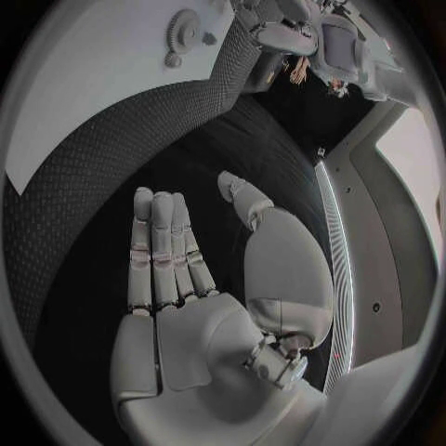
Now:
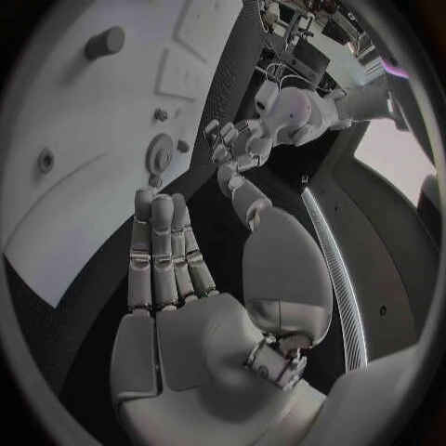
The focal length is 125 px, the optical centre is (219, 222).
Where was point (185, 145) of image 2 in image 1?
[212, 37]
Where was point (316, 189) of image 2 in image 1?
[331, 165]
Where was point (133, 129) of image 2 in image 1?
out of view
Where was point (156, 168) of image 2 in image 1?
[178, 43]
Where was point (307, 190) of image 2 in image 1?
[321, 164]
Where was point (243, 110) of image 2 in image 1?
[268, 58]
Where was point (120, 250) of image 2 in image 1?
[116, 140]
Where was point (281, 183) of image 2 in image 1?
[296, 148]
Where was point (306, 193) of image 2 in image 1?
[320, 166]
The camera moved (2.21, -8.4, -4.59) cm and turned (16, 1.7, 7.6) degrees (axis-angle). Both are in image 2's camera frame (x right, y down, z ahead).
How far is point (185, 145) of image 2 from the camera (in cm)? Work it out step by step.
Match in image 1: (212, 37)
Lens distortion: too large to triangulate
Depth ≈ 23.6 cm
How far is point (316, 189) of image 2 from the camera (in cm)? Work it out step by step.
Match in image 1: (331, 165)
Lens distortion: too large to triangulate
Depth ≈ 200.2 cm
